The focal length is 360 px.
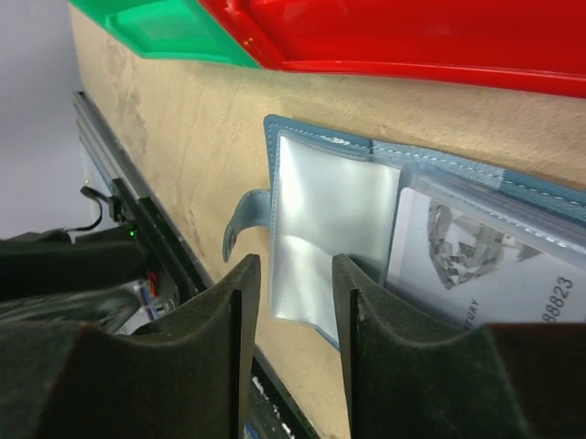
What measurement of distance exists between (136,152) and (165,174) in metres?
0.074

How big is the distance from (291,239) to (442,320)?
7.5cm

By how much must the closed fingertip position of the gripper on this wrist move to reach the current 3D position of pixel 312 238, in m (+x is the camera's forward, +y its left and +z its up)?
(0.004, -0.007, 0.010)

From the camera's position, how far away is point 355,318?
0.301 ft

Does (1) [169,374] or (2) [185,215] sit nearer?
(1) [169,374]

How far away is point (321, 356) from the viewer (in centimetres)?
19.1

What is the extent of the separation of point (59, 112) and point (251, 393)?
1.646 feet

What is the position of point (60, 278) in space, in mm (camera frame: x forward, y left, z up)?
(192, 129, -29)

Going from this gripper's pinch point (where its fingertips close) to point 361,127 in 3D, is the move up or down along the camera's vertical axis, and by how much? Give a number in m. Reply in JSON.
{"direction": "up", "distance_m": 0.051}

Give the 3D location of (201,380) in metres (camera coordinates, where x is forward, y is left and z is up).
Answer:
(0.062, 0.017, -0.027)

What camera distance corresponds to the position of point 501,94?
0.301 ft

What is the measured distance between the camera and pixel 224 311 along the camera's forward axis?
0.087 metres

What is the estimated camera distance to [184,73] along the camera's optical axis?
0.760 feet

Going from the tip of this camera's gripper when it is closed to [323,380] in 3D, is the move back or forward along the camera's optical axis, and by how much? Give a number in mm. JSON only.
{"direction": "forward", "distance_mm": 48}

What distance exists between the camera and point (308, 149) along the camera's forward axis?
5.48 inches

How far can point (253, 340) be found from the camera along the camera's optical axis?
123 millimetres

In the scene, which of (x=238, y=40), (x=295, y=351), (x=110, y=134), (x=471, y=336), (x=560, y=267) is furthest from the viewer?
(x=110, y=134)

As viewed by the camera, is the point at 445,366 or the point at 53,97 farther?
the point at 53,97

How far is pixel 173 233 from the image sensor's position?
33.9cm

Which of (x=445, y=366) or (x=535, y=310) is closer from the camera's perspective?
(x=445, y=366)

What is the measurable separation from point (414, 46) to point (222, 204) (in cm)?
18.6

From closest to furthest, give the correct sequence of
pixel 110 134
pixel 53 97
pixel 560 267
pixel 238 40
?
pixel 560 267, pixel 238 40, pixel 110 134, pixel 53 97

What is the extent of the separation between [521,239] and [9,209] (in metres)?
0.714

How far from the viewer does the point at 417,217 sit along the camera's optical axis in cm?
10.4

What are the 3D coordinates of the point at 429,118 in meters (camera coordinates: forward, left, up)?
(0.109, -0.040, 0.032)

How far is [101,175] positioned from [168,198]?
0.855 ft

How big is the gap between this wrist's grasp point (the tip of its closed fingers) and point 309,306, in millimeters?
31
